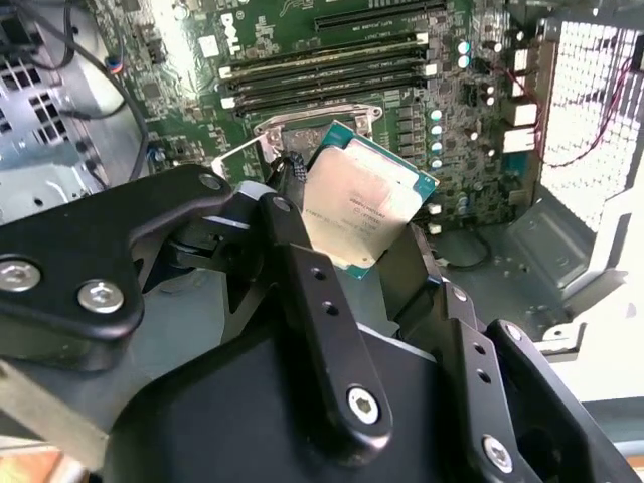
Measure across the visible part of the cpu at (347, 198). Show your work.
Actual size ≈ 4.3 cm
Opposite edges: (307, 174), (401, 231)
Apparent size = √((401 - 307)² + (231 - 174)²) = 110 px
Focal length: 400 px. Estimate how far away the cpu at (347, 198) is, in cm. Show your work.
Depth = focal length · actual size / apparent size = 400 · 4.3 / 110 = 15.6 cm
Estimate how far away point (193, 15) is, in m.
0.278
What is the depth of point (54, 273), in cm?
6.4
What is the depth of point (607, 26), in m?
0.203
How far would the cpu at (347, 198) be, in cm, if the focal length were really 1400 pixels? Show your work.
Depth = focal length · actual size / apparent size = 1400 · 4.3 / 110 = 54.7 cm
